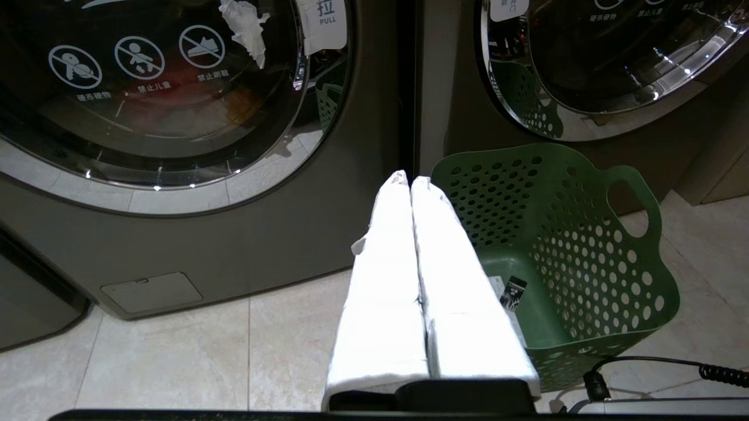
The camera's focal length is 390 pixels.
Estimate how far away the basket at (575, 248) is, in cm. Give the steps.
Physical size ≈ 36.8 cm
Endpoints: (520, 145), (628, 348)
Apparent size = √((628 - 520)² + (348 - 145)²) = 230 px
Depth = focal length × physical size / apparent size = 390 × 36.8 / 230 = 62.4 cm
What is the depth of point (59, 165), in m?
0.559
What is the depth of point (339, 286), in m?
0.881
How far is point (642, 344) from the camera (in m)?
0.750
